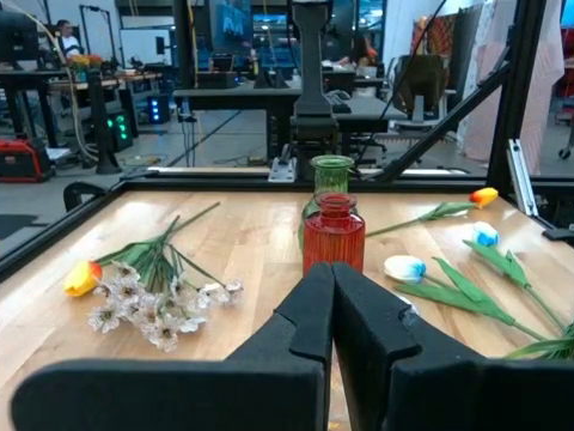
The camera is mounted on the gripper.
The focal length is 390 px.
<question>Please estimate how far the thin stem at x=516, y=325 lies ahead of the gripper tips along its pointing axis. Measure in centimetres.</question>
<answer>About 21.3 cm.</answer>
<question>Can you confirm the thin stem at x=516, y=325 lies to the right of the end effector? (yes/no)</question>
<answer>Yes.</answer>
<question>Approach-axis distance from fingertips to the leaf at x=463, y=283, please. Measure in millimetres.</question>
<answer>About 268 mm.</answer>
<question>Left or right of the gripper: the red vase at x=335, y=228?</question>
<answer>Right.</answer>
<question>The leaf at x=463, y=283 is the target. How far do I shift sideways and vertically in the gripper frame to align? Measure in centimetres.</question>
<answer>Right: 16.9 cm; down: 14.9 cm.</answer>
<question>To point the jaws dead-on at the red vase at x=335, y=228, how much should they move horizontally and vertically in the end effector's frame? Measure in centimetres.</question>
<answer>Right: 2.2 cm; down: 5.9 cm.</answer>
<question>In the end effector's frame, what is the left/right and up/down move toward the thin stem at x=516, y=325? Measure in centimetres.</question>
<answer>Right: 19.9 cm; down: 16.3 cm.</answer>
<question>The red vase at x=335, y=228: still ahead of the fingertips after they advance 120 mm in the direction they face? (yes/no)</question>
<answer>Yes.</answer>
